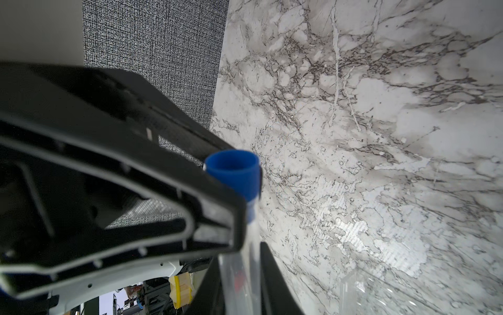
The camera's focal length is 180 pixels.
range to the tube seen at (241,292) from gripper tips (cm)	3.1
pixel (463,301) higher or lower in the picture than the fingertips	lower
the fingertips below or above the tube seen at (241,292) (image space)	above
